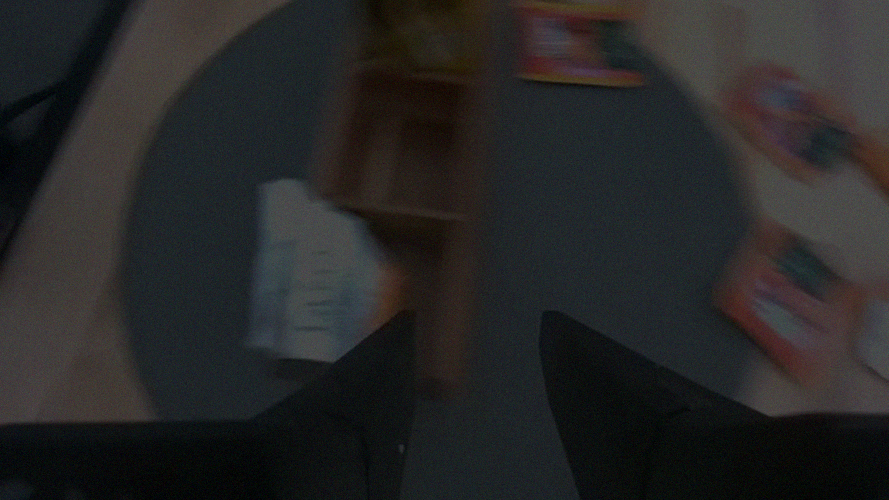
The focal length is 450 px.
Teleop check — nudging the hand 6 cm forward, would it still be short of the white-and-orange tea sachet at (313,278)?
Yes.

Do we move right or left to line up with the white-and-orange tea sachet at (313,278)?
Left.

